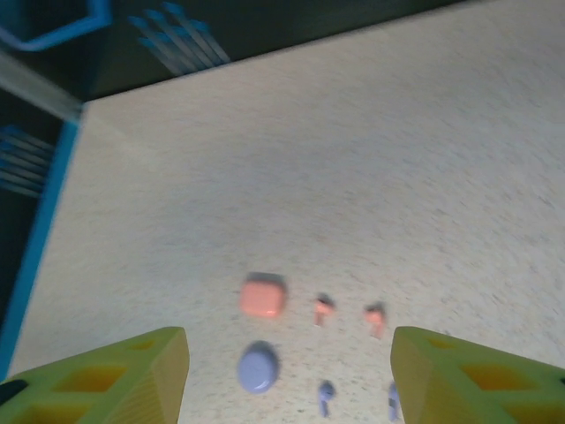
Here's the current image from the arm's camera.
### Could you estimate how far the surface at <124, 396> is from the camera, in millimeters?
The camera is 60 mm from the surface at <124, 396>.

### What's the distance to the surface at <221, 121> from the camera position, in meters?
Maybe 0.571 m.

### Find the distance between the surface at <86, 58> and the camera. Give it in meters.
Around 0.638 m.

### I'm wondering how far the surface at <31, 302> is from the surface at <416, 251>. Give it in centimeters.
Roughly 68.4 cm in a straight line.

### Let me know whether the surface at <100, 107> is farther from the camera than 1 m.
no

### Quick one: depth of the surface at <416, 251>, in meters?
Looks like 0.383 m.

